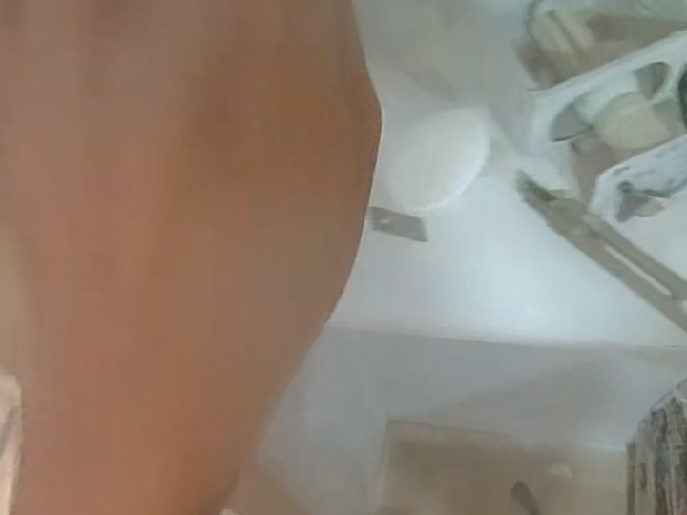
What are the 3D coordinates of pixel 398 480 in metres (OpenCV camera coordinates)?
(0.168, 0.650, 1.950)

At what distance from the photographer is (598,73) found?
1.435 feet

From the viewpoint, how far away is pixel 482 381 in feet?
6.425

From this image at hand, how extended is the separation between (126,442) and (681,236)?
16.04 inches

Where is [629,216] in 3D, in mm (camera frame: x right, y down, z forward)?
(206, -30, 454)

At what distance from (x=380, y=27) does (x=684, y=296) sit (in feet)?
1.083

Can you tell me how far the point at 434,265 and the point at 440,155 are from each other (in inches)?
3.08

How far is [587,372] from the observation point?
186.9cm

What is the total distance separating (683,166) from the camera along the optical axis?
1.442 feet

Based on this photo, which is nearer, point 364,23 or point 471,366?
point 364,23

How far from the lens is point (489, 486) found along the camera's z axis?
1.936 m

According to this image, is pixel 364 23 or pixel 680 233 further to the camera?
pixel 364 23

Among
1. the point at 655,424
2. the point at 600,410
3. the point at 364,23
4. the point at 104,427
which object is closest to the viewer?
the point at 104,427

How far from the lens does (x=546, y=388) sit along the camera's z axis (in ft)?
6.298

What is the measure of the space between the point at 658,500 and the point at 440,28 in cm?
137.5

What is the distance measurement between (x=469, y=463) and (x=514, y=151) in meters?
1.651

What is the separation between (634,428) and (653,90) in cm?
157.2

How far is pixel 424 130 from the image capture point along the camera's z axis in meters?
0.470

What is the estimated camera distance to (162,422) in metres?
0.159

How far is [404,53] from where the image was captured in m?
0.559

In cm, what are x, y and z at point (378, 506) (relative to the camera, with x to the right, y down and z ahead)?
(10.6, 70.2, 189.1)

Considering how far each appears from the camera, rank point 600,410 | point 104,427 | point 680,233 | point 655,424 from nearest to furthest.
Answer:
1. point 104,427
2. point 680,233
3. point 655,424
4. point 600,410
